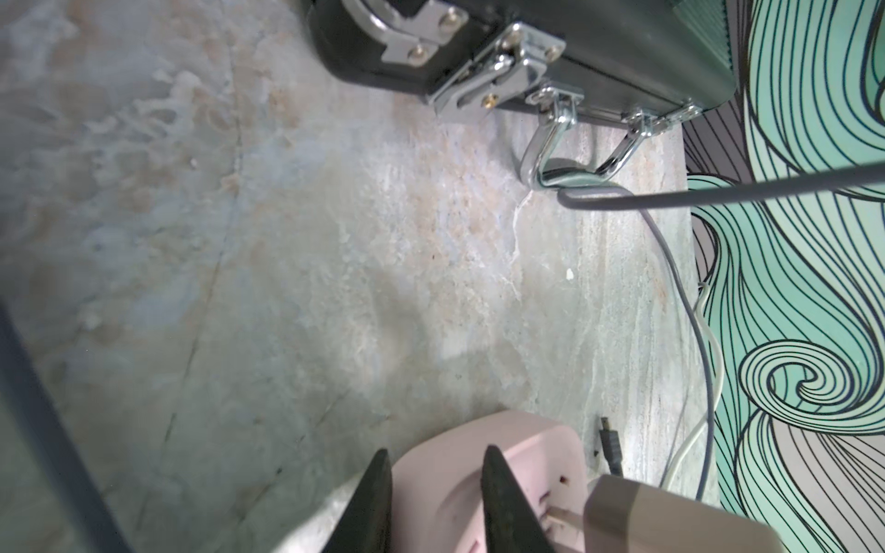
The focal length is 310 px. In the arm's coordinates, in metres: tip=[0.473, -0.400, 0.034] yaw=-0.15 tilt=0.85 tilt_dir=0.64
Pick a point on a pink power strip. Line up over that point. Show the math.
Pink power strip: at (535, 445)
Going straight down, the gripper lands at: (416, 446)
Gap right in the image: about 0.042 m
Gap up in the image: about -0.006 m
Image right, in the arm's axes = (cos(yaw), sin(yaw)) = (cos(-0.15), sin(-0.15)) = (0.989, -0.149)
Image up, in the arm's axes = (-sin(yaw), cos(yaw)) = (0.149, 0.989)
Move = gap right * image right + gap up * image up = 0.042 * (0.989, -0.149) + (-0.006) * (0.149, 0.989) = (0.041, -0.012) m
Target = tip + move = (0.473, -0.400) + (0.041, -0.012) = (0.514, -0.412) m
Length of the move = sqrt(0.041^2 + (-0.012)^2) = 0.043 m
Already lined up (within 0.02 m)? 0.043 >= 0.02, so no
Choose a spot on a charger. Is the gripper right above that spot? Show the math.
Charger: at (671, 517)
Going straight down, the gripper lands at: (416, 446)
Gap right in the image: about 0.050 m
Gap up in the image: about -0.014 m
Image right, in the arm's axes = (cos(yaw), sin(yaw)) = (cos(-0.15), sin(-0.15)) = (0.989, -0.149)
Image up, in the arm's axes = (-sin(yaw), cos(yaw)) = (0.149, 0.989)
Move = gap right * image right + gap up * image up = 0.050 * (0.989, -0.149) + (-0.014) * (0.149, 0.989) = (0.047, -0.021) m
Target = tip + move = (0.473, -0.400) + (0.047, -0.021) = (0.520, -0.421) m
Length of the move = sqrt(0.047^2 + (-0.021)^2) = 0.051 m
Lined up (within 0.02 m)? 0.051 >= 0.02, so no
